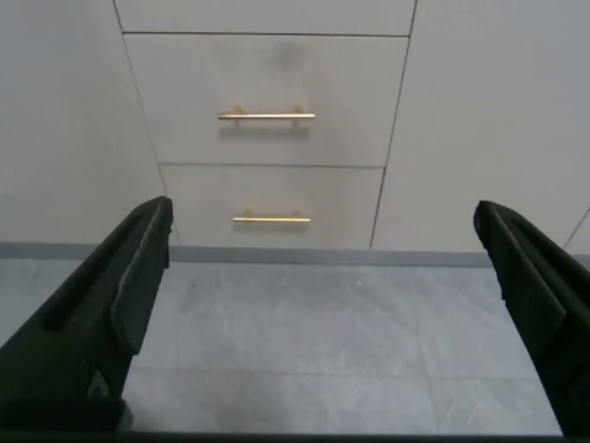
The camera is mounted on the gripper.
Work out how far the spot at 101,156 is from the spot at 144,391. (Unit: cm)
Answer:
They're about 43.1 cm apart.
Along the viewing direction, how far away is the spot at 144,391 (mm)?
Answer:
Approximately 734 mm.
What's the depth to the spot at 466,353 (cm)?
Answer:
Close to 76.7 cm.
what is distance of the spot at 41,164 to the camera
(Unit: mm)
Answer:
About 721 mm.
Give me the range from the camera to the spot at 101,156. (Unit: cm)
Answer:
Roughly 70.0 cm from the viewpoint.
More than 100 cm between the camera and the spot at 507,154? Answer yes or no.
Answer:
No.
